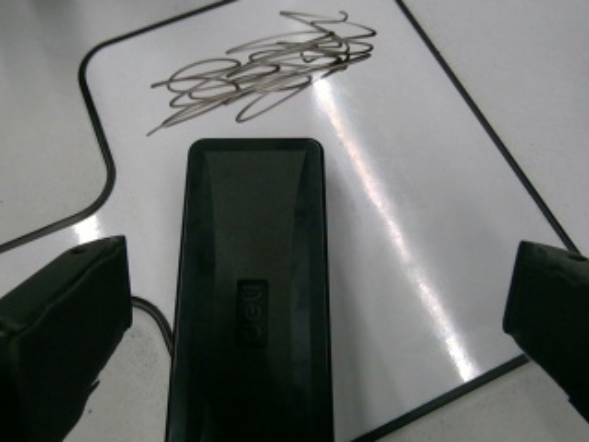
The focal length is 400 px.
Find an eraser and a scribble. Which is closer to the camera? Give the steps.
Eraser: pixel (254, 267), depth ≈ 13.0 cm
Scribble: pixel (273, 69), depth ≈ 19.0 cm
Depths: 13.0 < 19.0
Closer: eraser
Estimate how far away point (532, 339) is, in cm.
8.3
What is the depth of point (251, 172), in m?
0.141
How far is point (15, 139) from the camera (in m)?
0.184
